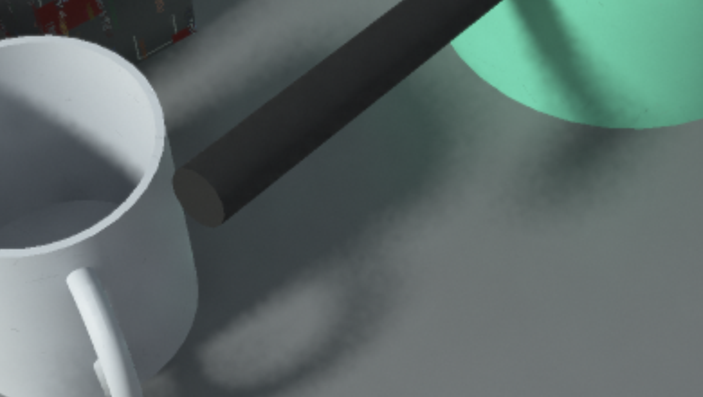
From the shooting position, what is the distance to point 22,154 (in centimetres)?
67.4

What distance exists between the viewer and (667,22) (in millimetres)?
662

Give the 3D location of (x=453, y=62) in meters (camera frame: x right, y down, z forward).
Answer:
(0.042, -0.056, 0.741)

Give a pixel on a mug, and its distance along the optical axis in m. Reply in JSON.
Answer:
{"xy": [44, 181], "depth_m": 0.690}

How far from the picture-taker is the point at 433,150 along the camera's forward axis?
715 mm

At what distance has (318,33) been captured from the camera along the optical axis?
75.3 centimetres

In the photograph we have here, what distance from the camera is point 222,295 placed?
0.680 meters

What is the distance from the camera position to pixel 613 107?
0.706 m

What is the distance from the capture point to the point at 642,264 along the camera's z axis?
2.228 feet

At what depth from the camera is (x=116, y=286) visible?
0.606 meters
